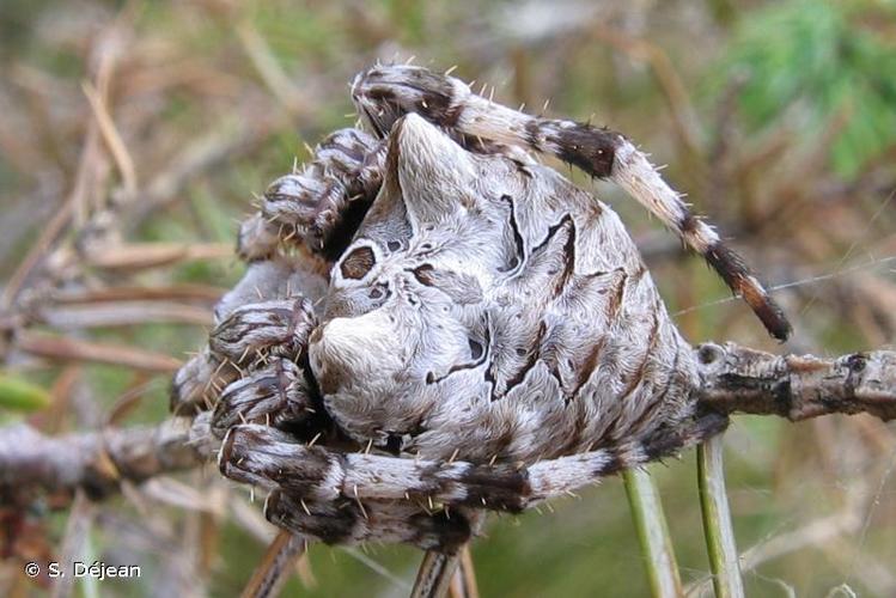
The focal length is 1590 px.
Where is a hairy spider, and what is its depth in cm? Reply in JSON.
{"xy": [450, 324], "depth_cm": 5.4}
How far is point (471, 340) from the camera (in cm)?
5.4
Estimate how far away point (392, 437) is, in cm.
5.3
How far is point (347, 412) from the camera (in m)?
0.053
